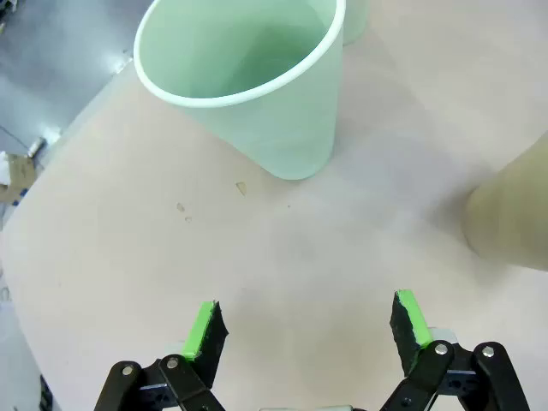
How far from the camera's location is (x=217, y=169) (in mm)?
267

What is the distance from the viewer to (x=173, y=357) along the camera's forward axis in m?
0.09

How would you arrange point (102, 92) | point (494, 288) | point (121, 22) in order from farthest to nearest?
point (102, 92), point (121, 22), point (494, 288)

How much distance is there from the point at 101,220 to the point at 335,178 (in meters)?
0.23

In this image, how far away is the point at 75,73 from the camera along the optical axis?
143.4 cm

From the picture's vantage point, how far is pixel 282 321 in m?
0.24

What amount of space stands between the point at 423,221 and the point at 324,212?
0.08m

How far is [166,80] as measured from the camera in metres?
0.12

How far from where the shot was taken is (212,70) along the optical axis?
165 mm

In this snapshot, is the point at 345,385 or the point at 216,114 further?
the point at 345,385

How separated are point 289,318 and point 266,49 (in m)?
0.20

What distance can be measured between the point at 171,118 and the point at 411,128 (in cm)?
22.2

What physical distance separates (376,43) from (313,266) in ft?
0.70

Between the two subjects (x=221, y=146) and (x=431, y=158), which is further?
(x=221, y=146)

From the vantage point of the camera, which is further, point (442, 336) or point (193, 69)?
point (193, 69)

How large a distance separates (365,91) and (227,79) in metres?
0.13

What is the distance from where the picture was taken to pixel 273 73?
0.20 meters

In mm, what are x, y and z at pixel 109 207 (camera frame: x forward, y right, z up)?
(288, -169, 3)

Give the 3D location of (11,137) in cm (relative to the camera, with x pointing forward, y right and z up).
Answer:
(141.5, -165.3, 46.3)

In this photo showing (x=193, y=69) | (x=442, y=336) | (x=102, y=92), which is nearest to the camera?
(x=442, y=336)

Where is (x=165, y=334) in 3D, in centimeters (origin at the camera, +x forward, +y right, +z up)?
(25.9, -10.0, -11.3)

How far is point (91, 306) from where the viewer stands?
0.28 meters

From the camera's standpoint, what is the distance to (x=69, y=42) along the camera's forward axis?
1.27 metres
